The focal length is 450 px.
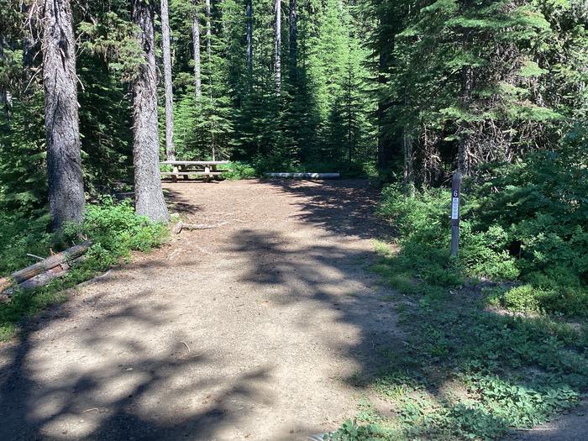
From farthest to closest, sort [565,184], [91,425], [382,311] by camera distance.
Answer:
[565,184]
[382,311]
[91,425]

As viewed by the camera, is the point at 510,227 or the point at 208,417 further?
the point at 510,227

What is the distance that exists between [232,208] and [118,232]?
212 inches

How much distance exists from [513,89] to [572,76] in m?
1.62

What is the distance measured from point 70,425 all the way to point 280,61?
2772cm

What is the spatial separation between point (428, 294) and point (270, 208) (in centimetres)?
830

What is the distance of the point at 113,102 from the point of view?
1200 centimetres

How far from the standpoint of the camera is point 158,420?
3.88m

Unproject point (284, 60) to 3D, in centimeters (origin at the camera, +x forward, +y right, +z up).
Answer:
(3141, -67, 1113)

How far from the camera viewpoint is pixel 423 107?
389 inches

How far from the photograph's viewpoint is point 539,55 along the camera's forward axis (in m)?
9.84

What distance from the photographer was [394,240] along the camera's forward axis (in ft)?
31.6

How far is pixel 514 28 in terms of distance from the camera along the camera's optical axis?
27.8 feet

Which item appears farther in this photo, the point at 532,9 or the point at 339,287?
the point at 532,9

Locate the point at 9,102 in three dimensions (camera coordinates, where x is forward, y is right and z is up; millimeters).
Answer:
(16969, -10655, 4407)

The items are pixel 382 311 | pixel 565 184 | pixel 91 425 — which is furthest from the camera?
pixel 565 184

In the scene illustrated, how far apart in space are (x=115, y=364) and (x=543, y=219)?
6399 millimetres

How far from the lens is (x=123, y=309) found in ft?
21.0

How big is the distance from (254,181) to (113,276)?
14.8 metres

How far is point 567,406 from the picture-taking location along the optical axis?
3791 mm

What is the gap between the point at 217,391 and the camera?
4.32 meters

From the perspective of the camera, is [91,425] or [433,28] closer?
[91,425]

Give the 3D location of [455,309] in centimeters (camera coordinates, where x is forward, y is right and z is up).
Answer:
(600, 214, -118)
